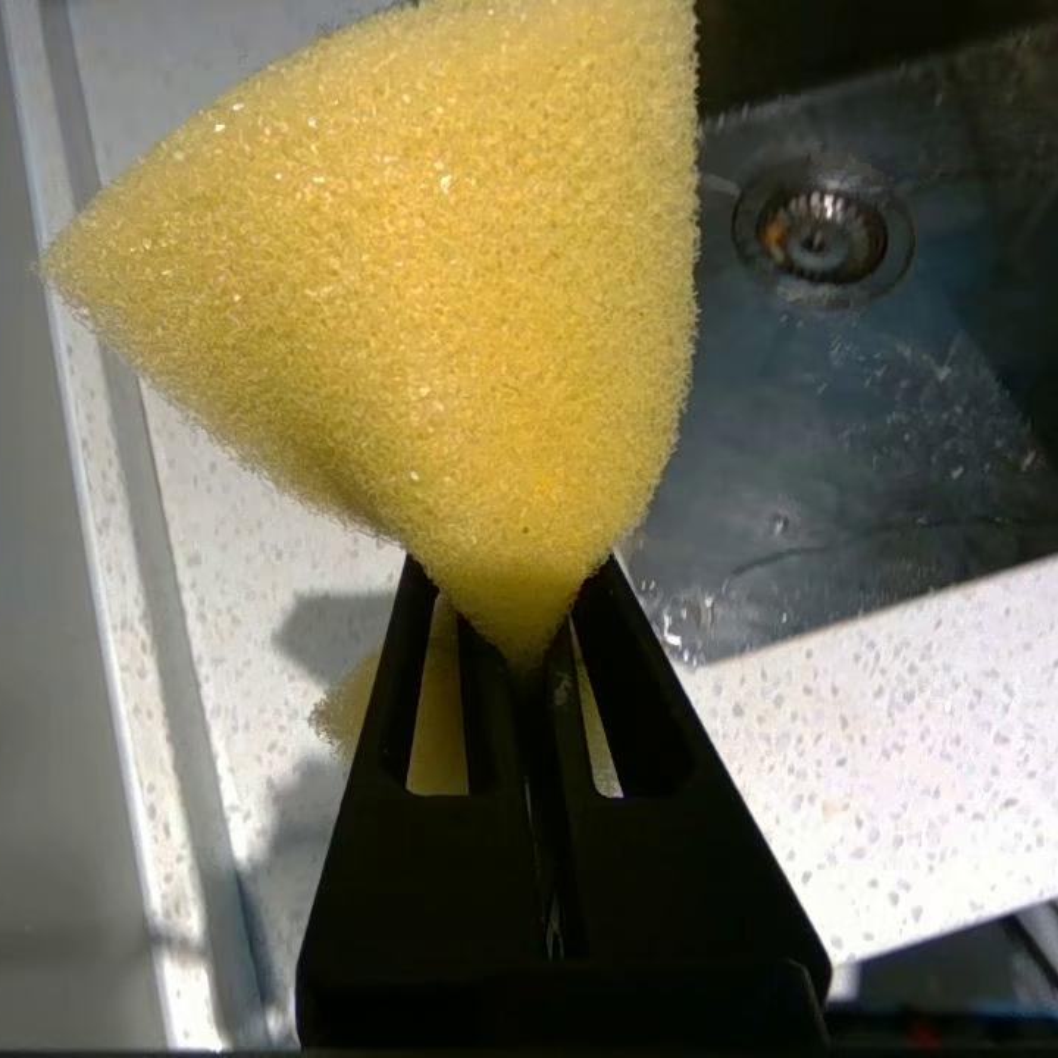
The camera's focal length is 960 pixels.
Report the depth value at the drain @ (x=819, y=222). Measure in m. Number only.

0.641

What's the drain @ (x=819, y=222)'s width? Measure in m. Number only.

0.117

